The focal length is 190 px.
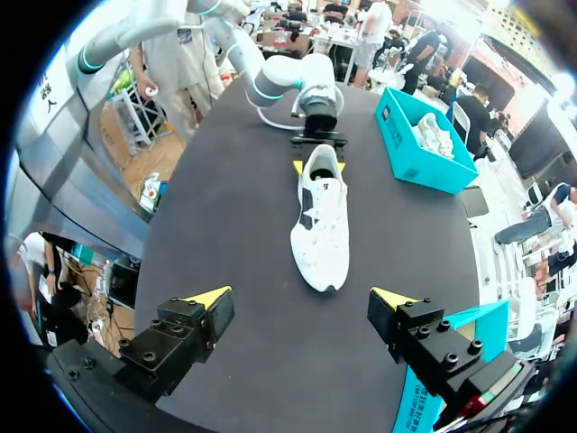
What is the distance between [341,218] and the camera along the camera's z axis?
34.8cm

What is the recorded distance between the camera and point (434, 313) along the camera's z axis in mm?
62

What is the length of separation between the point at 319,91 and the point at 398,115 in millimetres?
277

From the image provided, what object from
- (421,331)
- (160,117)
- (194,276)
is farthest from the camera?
(160,117)

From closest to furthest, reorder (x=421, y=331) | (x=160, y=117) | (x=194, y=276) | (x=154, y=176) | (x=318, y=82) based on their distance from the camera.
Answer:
(x=421, y=331), (x=194, y=276), (x=318, y=82), (x=154, y=176), (x=160, y=117)

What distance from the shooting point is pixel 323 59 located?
0.39 m

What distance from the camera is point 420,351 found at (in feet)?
0.16

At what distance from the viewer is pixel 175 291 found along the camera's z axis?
318mm

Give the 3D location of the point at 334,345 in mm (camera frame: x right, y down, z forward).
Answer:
(64, 245, 317)

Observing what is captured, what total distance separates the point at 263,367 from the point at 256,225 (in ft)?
0.98

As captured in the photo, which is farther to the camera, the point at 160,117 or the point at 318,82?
the point at 160,117

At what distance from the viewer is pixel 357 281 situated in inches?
14.81

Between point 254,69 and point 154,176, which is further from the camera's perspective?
point 154,176

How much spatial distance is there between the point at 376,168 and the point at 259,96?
1.297 ft

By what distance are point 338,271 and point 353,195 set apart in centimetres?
22.1

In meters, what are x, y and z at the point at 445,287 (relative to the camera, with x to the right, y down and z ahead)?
(0.394, 0.179, 0.387)

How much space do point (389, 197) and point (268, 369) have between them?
50.6cm

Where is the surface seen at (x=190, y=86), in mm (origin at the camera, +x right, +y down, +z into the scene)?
(-590, -721, 684)

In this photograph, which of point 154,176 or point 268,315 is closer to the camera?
point 268,315

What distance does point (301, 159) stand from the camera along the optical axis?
1.348ft

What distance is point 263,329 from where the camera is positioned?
1.042 feet

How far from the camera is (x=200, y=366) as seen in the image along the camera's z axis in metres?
0.26

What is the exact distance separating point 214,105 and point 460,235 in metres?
1.00
